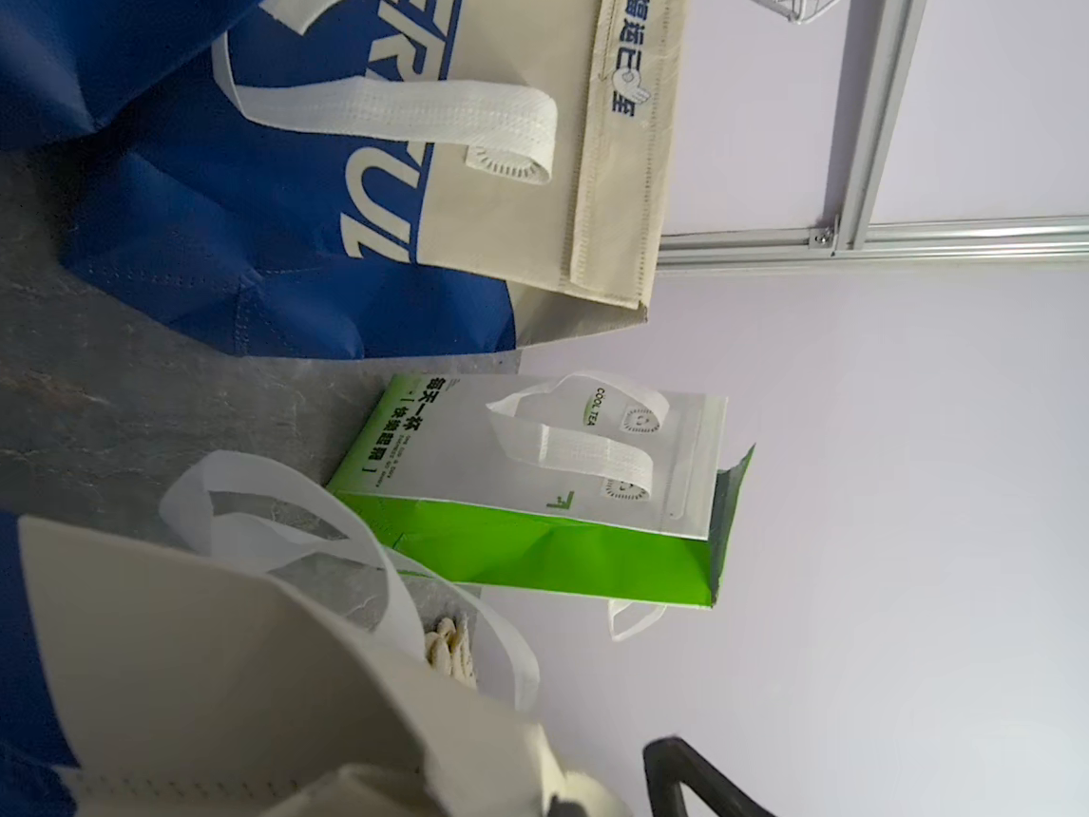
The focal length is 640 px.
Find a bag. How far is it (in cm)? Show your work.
Pixel: (391, 185)
Edge pixels: (116, 151), (671, 130)
Span in pixels = sqrt((671 - 116)^2 + (151 - 130)^2) = 555 px
Physical span ≈ 21.6 cm
Depth = focal length * physical span / span in pixels = 640 * 21.6 / 555 = 24.9 cm
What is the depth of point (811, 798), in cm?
67.9
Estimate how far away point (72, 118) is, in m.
0.211
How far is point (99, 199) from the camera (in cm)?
26.2
